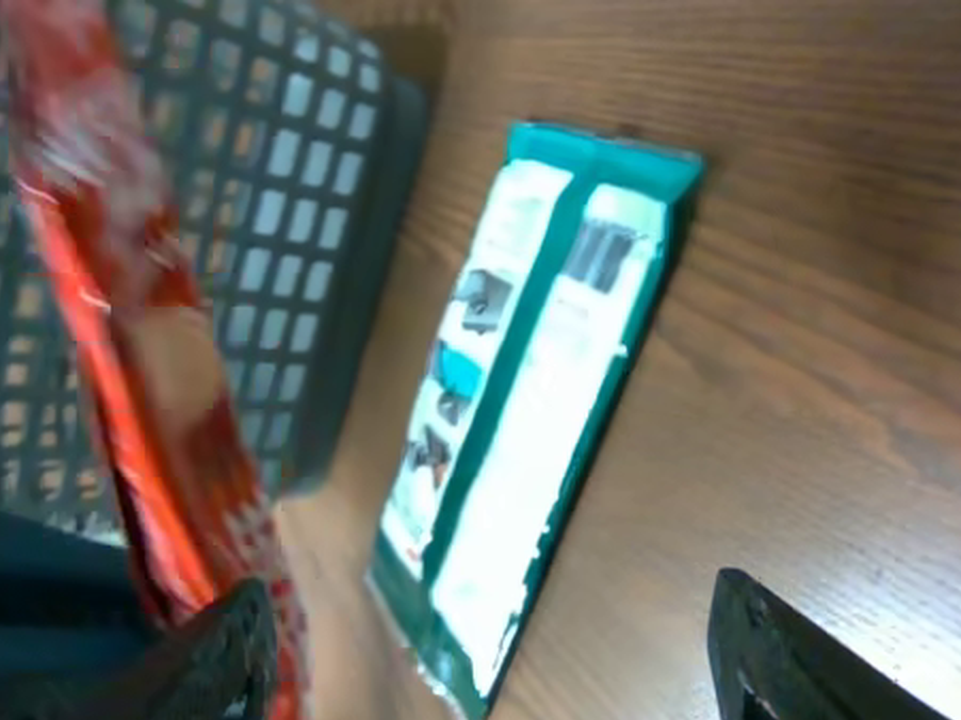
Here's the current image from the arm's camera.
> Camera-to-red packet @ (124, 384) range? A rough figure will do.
About 9 cm.
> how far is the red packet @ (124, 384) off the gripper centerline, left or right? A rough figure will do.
Left: 4 cm.
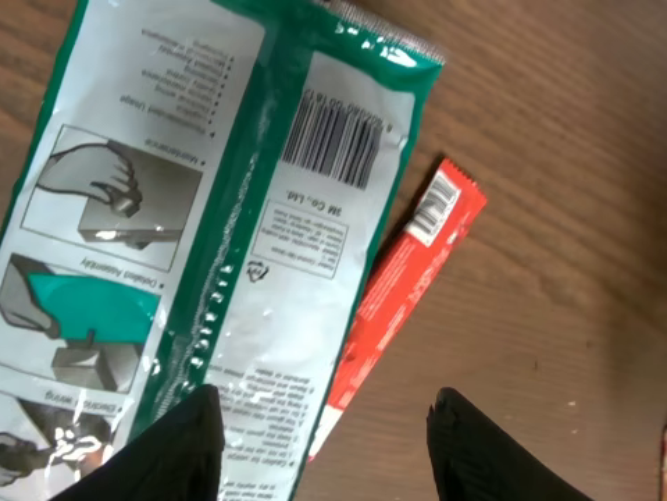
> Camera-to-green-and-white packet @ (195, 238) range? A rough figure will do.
About 17 cm.
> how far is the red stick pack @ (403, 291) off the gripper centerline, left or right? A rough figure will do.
Right: 4 cm.
